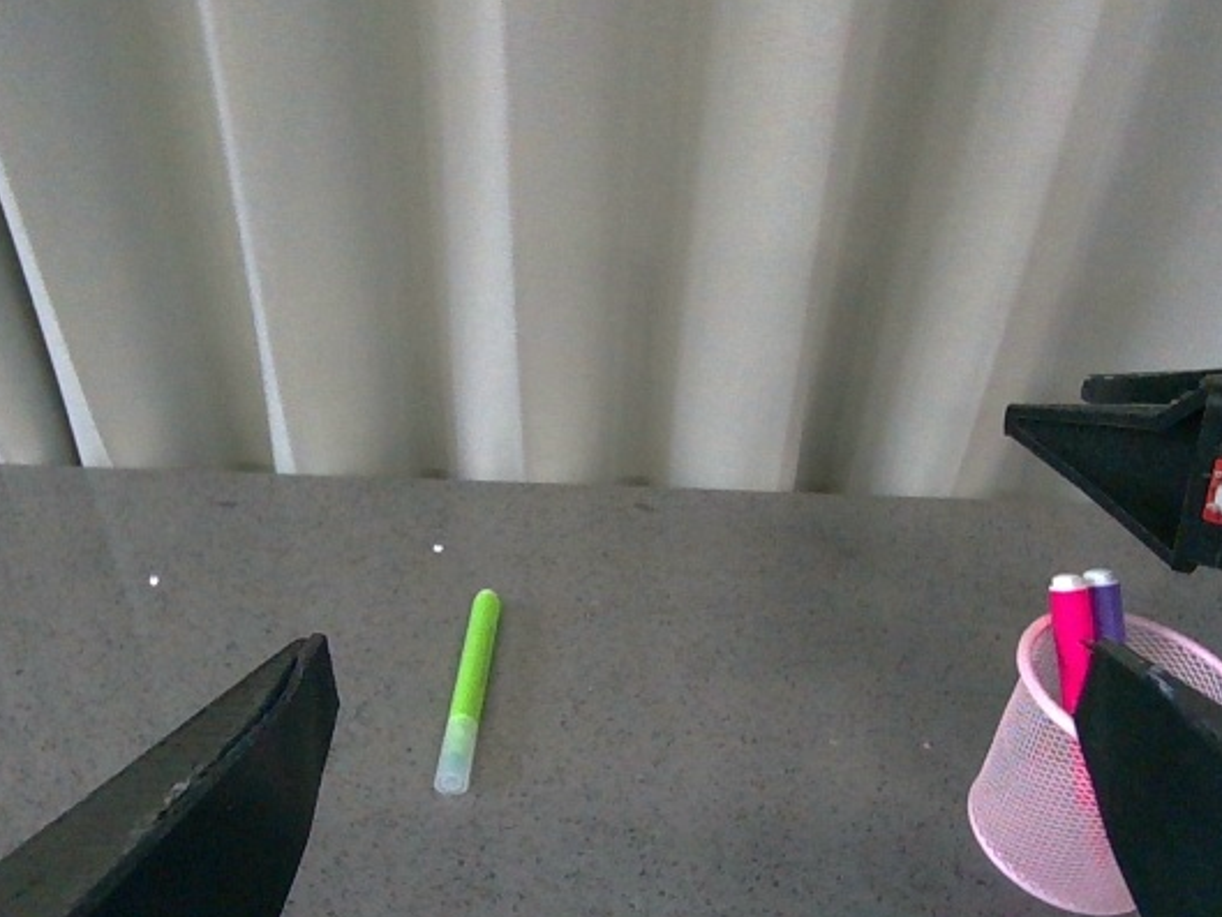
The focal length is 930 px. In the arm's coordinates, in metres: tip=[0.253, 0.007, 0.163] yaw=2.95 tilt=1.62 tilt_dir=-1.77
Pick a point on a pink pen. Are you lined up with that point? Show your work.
Pink pen: pixel (1073, 631)
Going straight down, the gripper lands: below the image
Offset right in the image ≈ 0.177 m
Offset up in the image ≈ 0.212 m
Image right, in the arm's axes = (cos(yaw), sin(yaw)) = (cos(2.95), sin(2.95)) = (-0.982, 0.190)
Image up, in the arm's axes = (-sin(yaw), cos(yaw)) = (-0.190, -0.982)
Move = offset right · image right + offset up · image up = 0.177 · (-0.982, 0.190) + 0.212 · (-0.190, -0.982) = (-0.214, -0.175) m
New position = tip + move = (0.253, 0.007) + (-0.214, -0.175) = (0.039, -0.168) m
Distance to move = √((-0.214)² + (-0.175)²) = 0.276 m
Lined up (within 0.02 m)? 0.276 ≥ 0.02, so no
